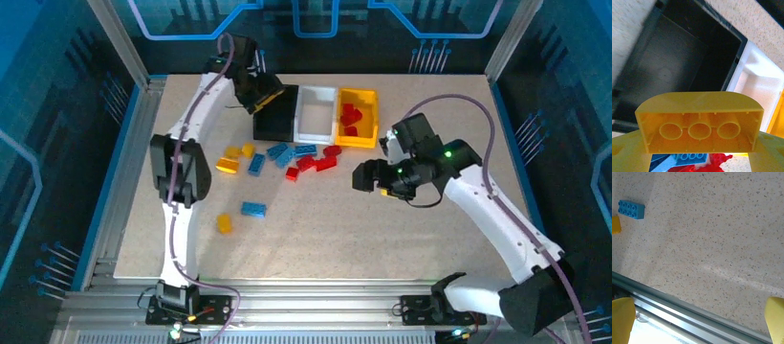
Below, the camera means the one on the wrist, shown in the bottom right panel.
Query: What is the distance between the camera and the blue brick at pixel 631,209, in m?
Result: That's 0.362 m.
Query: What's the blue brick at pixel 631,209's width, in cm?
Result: Somewhere near 3.2 cm.
